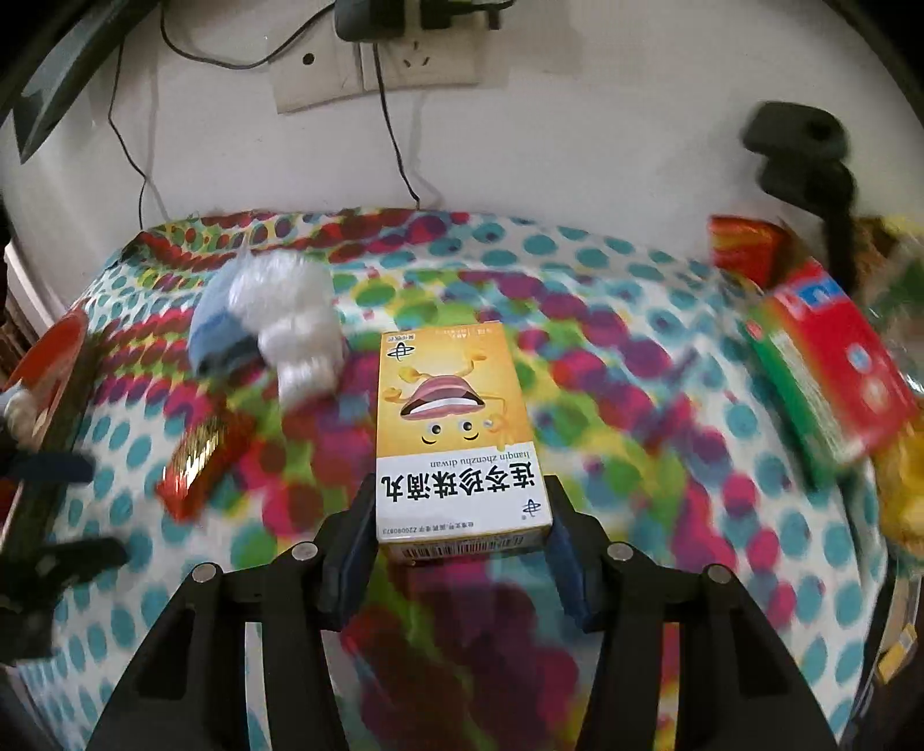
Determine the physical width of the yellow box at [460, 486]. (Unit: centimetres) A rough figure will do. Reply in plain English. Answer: The real-world width of the yellow box at [460, 486] is close to 5 cm.
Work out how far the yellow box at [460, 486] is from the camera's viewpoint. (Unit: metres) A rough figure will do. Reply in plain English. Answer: The yellow box at [460, 486] has a depth from the camera of 0.10 m.
